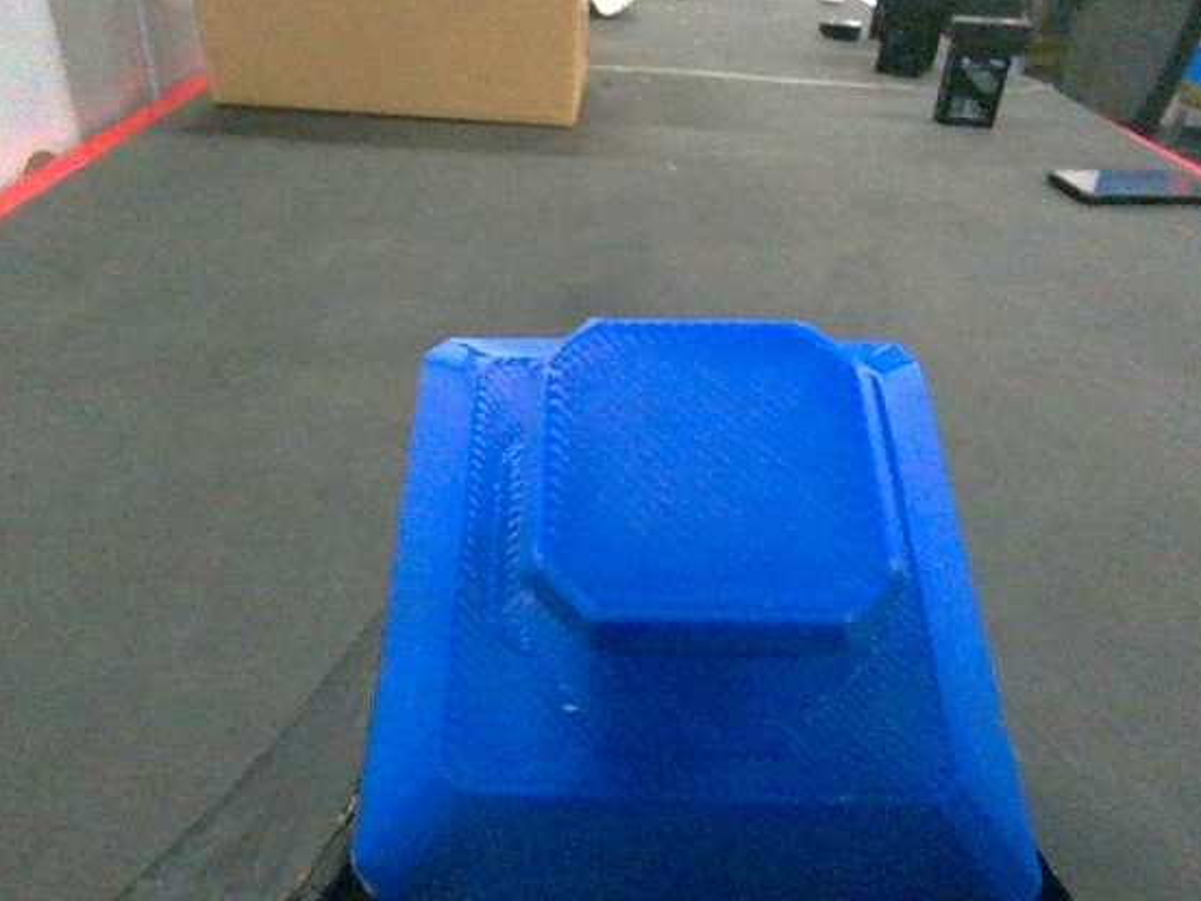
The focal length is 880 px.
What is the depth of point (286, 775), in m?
0.066
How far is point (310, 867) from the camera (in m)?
0.060
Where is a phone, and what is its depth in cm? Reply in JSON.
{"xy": [1088, 183], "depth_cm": 98.5}
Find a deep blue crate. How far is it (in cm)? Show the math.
Location: (625, 466)
Opposite edges: (390, 611), (975, 611)
Apparent size = 975 - 390 = 585 px
Physical size ≈ 4.4 cm
Depth = focal length * physical size / apparent size = 880 * 4.4 / 585 = 6.6 cm
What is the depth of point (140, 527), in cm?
44.8
